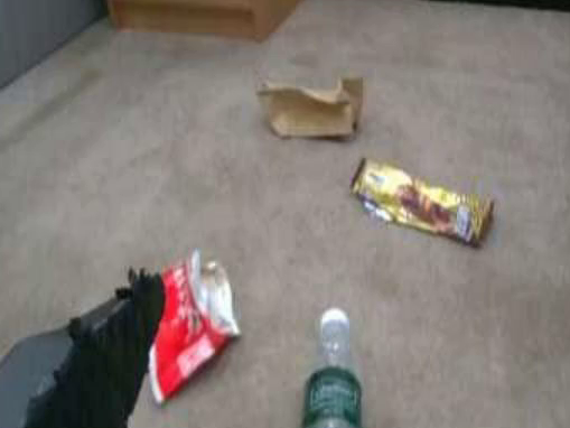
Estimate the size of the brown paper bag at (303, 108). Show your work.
Real span: about 16.6 cm
Opposite edges: (265, 108), (362, 108)
Span in pixels = 362 - 265 = 97 px
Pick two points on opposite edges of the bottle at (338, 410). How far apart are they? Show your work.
Real span: about 5.1 cm
Opposite edges: (304, 410), (361, 410)
Span in pixels = 361 - 304 = 57 px
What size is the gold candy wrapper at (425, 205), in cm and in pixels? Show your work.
Real span: about 20.4 cm
Opposite edges: (353, 181), (488, 227)
Span in pixels = sqrt((488 - 353)^2 + (227 - 181)^2) = 143 px
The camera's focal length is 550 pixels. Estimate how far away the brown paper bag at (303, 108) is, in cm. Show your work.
Depth = focal length * real span / span in pixels = 550 * 16.6 / 97 = 94.1 cm
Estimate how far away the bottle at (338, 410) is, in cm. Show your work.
Depth = focal length * real span / span in pixels = 550 * 5.1 / 57 = 49.2 cm
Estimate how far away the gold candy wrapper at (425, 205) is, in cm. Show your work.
Depth = focal length * real span / span in pixels = 550 * 20.4 / 143 = 78.5 cm
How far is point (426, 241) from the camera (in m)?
0.742
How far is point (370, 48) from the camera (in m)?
1.191
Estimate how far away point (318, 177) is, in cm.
85.3
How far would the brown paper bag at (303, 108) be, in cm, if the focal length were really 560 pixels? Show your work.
Depth = focal length * real span / span in pixels = 560 * 16.6 / 97 = 95.8 cm
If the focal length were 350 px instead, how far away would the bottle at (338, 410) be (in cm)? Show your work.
Depth = focal length * real span / span in pixels = 350 * 5.1 / 57 = 31.3 cm
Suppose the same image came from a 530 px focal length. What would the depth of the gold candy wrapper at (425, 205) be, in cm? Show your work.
Depth = focal length * real span / span in pixels = 530 * 20.4 / 143 = 75.6 cm
